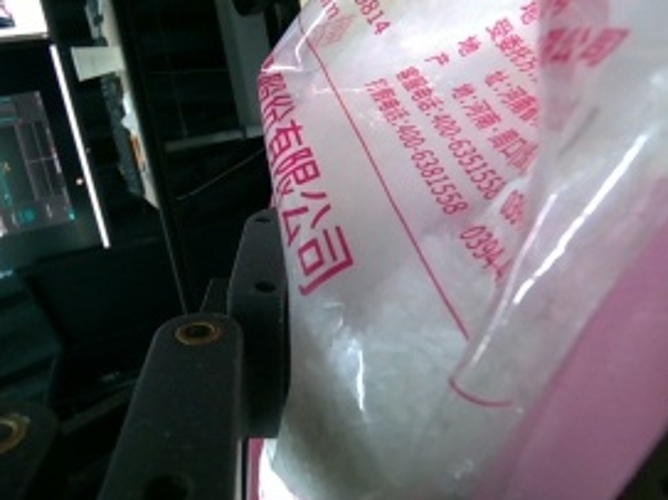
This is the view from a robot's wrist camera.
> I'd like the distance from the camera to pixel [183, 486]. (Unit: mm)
53 millimetres.
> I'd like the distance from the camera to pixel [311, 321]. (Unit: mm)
87 millimetres.
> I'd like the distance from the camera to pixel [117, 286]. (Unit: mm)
2037 millimetres.
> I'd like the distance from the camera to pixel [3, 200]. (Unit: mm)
1658 millimetres.
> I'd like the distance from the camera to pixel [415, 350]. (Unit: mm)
78 millimetres.
